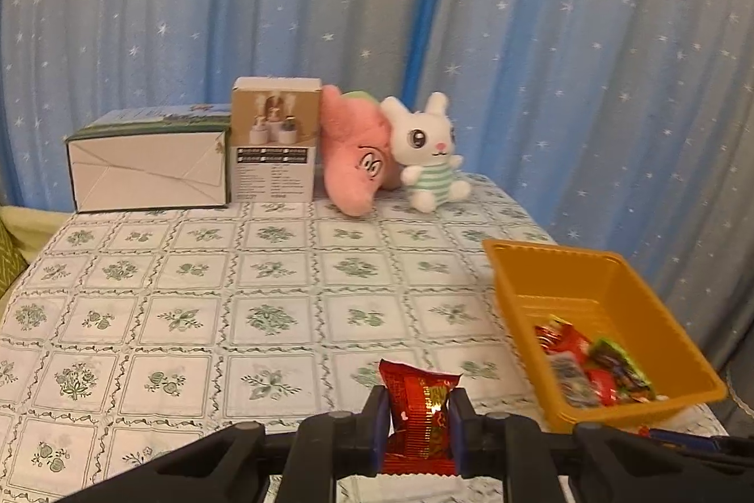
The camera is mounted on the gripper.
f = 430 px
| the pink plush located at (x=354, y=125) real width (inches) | 4 |
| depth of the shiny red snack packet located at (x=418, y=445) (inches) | 5 |
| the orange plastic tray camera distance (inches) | 22 |
